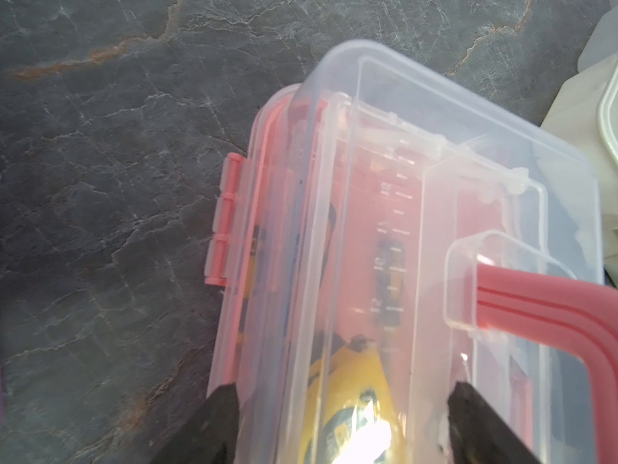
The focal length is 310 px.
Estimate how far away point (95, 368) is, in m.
0.154
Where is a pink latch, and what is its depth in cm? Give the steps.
Location: (216, 259)
Edges: (214, 284), (233, 152)
Size in pixels = √((233 - 214)² + (284 - 152)²) = 133 px
Physical size ≈ 6.7 cm
Depth = focal length · physical size / size in pixels = 310 · 6.7 / 133 = 15.6 cm
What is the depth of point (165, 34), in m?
0.188
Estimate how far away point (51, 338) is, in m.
0.148
